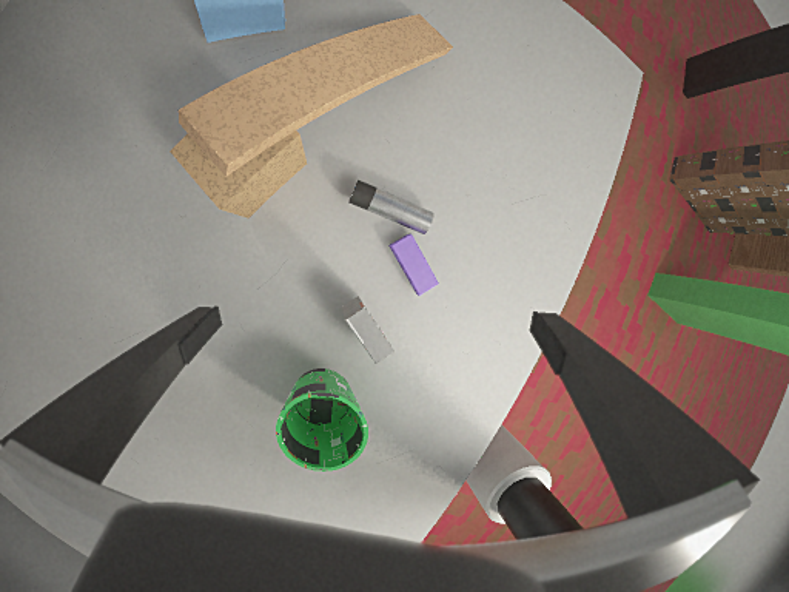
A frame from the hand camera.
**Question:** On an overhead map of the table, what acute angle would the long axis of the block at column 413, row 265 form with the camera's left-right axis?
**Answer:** 60°

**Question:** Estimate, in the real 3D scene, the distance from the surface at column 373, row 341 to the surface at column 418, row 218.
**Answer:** 0.11 meters

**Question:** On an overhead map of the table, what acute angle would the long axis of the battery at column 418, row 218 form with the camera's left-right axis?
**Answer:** 22°

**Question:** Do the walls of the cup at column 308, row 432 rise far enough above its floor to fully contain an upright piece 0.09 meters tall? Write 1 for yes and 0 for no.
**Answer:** 0

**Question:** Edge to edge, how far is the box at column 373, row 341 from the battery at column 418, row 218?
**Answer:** 0.07 meters

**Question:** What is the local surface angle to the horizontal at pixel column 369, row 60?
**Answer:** 26°

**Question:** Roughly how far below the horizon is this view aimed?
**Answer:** 76°

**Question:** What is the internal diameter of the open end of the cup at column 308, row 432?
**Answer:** 0.06 meters

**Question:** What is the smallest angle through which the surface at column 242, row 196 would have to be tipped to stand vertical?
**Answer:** 1°

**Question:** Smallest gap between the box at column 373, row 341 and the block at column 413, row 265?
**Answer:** 0.04 meters

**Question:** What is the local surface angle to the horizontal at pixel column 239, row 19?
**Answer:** 70°

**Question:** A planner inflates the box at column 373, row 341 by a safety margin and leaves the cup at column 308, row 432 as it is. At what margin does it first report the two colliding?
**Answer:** 0.03 meters

